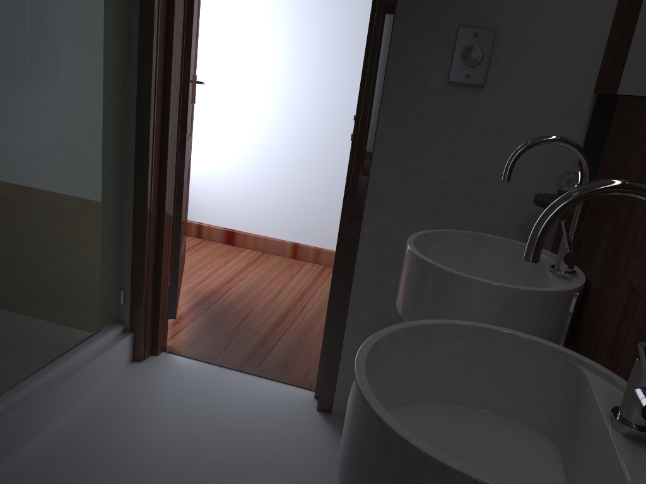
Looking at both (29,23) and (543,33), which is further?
(543,33)

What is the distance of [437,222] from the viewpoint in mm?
1825

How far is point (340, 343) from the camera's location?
203 cm

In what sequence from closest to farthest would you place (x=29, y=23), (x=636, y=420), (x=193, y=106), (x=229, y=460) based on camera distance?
1. (x=636, y=420)
2. (x=29, y=23)
3. (x=229, y=460)
4. (x=193, y=106)

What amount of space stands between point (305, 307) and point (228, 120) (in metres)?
1.38

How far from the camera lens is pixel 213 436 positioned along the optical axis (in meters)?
1.91

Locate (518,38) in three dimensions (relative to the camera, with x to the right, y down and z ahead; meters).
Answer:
(0.57, -0.59, 1.62)

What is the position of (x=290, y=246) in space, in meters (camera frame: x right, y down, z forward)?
(-0.21, 0.03, 3.69)

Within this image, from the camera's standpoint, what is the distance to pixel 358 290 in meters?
1.96

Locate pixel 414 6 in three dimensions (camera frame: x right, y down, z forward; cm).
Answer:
(27, -70, 167)

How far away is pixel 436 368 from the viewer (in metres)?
0.95

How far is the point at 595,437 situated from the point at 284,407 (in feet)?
4.94

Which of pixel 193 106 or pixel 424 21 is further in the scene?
pixel 193 106

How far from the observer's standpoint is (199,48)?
3519 millimetres

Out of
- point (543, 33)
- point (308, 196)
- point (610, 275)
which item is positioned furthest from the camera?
point (308, 196)

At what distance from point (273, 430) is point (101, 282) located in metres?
0.83

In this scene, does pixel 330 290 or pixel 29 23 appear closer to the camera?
pixel 29 23

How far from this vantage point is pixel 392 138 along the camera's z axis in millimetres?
1792

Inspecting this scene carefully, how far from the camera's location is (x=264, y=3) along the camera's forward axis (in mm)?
3345

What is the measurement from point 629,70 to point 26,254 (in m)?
1.68

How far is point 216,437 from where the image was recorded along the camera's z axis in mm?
1903

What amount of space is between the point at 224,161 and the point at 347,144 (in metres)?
0.84

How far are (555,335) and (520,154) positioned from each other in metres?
0.41
